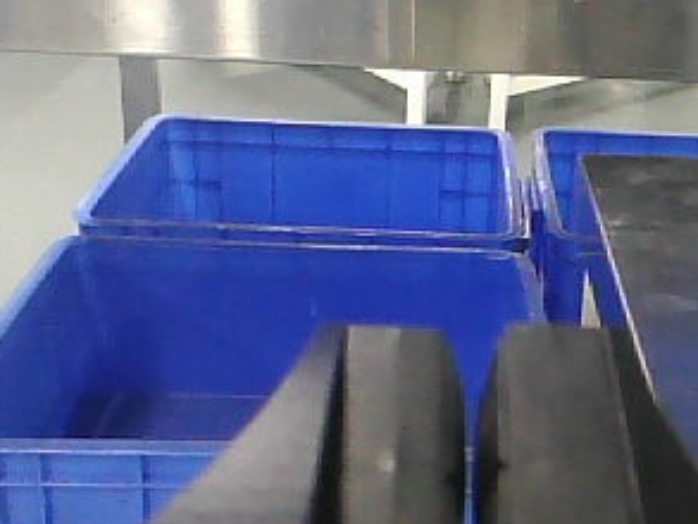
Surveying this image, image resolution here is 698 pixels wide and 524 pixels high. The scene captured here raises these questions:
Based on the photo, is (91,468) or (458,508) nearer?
(458,508)

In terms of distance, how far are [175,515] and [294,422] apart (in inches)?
0.56

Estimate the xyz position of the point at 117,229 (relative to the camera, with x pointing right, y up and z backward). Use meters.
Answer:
(-0.204, 0.030, -1.060)

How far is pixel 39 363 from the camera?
954mm

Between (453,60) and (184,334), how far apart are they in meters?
0.542

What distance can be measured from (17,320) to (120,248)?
0.137m

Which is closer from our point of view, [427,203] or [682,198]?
[682,198]

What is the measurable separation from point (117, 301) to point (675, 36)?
62.1 centimetres

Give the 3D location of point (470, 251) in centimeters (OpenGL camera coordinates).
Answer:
(10.8, 1.0, -104.2)

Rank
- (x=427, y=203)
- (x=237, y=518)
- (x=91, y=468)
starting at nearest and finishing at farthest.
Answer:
(x=237, y=518) < (x=91, y=468) < (x=427, y=203)

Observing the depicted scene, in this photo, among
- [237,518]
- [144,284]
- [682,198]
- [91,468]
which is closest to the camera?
[237,518]

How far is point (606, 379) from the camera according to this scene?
105 mm

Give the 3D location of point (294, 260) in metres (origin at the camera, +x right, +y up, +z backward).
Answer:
(-0.048, 0.002, -1.044)

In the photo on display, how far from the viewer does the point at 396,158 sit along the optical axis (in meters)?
1.276

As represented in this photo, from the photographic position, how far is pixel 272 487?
9.1cm

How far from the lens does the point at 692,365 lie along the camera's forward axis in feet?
1.409

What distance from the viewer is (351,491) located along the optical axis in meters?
0.097

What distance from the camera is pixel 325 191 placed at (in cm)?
131.0

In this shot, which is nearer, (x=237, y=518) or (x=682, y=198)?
(x=237, y=518)

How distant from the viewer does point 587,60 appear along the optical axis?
23.13 inches

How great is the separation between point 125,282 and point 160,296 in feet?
0.109

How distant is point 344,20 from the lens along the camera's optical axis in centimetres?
59.0
